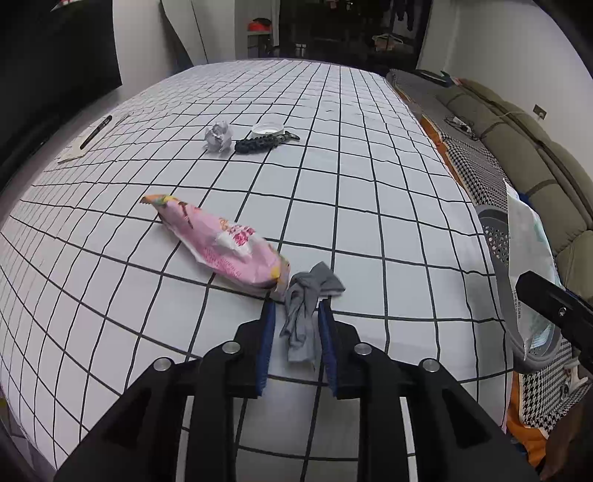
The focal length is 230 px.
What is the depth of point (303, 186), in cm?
20.6
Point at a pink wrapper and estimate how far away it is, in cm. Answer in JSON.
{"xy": [231, 248], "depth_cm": 12.0}
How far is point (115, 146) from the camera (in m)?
0.264
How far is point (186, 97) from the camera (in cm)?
38.4
